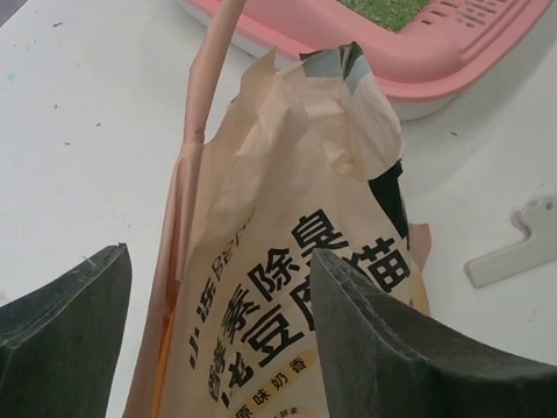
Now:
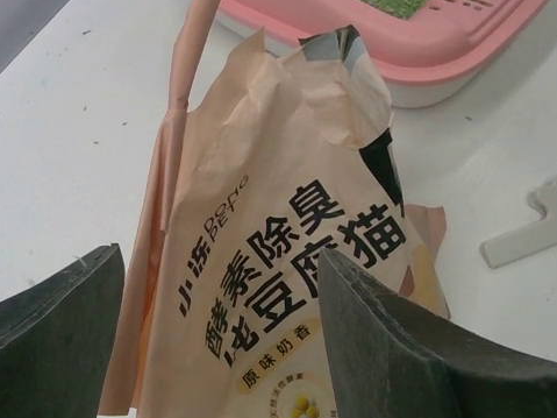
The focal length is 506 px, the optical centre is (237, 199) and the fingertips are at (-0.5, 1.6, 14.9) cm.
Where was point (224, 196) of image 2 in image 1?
[233, 233]
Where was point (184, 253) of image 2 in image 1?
[194, 300]
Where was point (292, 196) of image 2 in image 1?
[294, 226]
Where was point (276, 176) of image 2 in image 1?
[280, 206]
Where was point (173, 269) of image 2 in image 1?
[185, 319]
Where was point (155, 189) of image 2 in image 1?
[171, 233]
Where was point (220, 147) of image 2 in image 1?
[232, 181]
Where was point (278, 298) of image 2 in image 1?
[275, 331]
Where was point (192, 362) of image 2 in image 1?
[188, 408]
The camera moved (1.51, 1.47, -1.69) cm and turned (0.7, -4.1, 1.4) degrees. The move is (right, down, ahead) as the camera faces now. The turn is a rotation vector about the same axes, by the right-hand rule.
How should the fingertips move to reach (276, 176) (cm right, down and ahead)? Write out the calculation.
Same point in image 1: (280, 206)
Lens distortion: small
Corrected for the turn = (280, 206) rotated by (-0.7, 4.1, -1.4) degrees = (317, 211)
Parallax in x = 317 - 276 = 41 px
Pixels from centre = 317 - 237 = 80 px
Depth = (focal length * move right - pixels from centre * move ahead) / parallax = (506 * 1.51 - 80 * (-1.69)) / 41 = (764.06 - (-135.2)) / 41 = 899.26 / 41 = 21.9 cm
Right of the camera = (x - centre x) * depth / focal length = (276 - 237) * 21.9 / 506 = 1.7 cm
Down from the camera = (y - centre y) * depth / focal length = (176 - 199) * 21.9 / 506 = -1.0 cm
Offset = (right, down, depth) - fingertips = (1.7, -1.0, 21.9) - (-0.5, 1.6, 14.9) = (2.2, -2.6, 7.0) cm
Between the fingers? no
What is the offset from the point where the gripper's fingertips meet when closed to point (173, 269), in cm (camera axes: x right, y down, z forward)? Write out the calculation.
Same point in image 1: (185, 319)
Lens distortion: small
Corrected for the turn = (185, 319) rotated by (-0.7, 4.1, -1.4) degrees = (224, 326)
Parallax in y = 326 - 269 = 57 px
Pixels from centre = 326 - 199 = 127 px
Depth = (focal length * move down - pixels from centre * move ahead) / parallax = (506 * 1.47 - 127 * (-1.69)) / 57 = (743.82 - (-214.63)) / 57 = 958.45 / 57 = 16.8 cm
Right of the camera = (x - centre x) * depth / focal length = (173 - 237) * 16.8 / 506 = -2.1 cm
Down from the camera = (y - centre y) * depth / focal length = (269 - 199) * 16.8 / 506 = 2.3 cm
Offset = (right, down, depth) - fingertips = (-2.1, 2.3, 16.8) - (-0.5, 1.6, 14.9) = (-1.6, 0.7, 1.9) cm
Between the fingers? no
